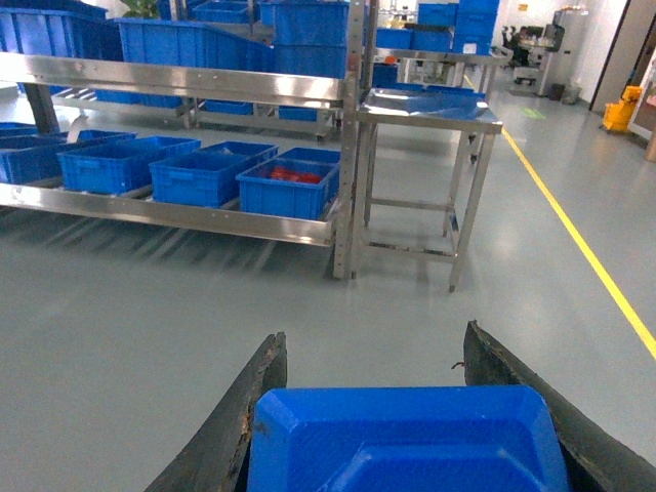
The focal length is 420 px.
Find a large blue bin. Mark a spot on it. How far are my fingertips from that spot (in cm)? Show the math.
Where the fingertips would meet: at (375, 350), depth ≈ 10.0 cm
Large blue bin: at (479, 438), depth ≈ 6.8 cm
Ahead = object depth − fingertip depth = 6.8 − 10.0 = -3.2 cm
Right of the fingertips ≈ 1.4 cm
Down from the fingertips ≈ 0.7 cm
Distance = √(ahead² + right² + down²) = √((-3.2)² + 1.4² + 0.7²) = 3.6 cm
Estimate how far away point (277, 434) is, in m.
0.071
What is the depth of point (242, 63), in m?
1.819
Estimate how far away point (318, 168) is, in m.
2.030
